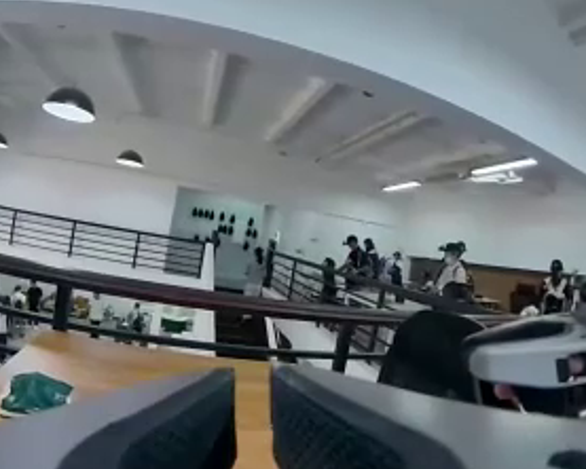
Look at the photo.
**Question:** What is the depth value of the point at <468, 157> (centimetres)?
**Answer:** 586.9

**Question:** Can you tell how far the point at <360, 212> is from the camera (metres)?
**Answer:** 8.149

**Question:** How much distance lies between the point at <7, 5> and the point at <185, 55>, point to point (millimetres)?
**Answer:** 3850

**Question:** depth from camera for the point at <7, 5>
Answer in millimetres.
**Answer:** 909

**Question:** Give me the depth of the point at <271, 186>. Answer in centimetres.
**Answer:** 785.0

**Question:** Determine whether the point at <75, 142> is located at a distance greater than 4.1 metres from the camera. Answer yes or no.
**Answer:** Yes.

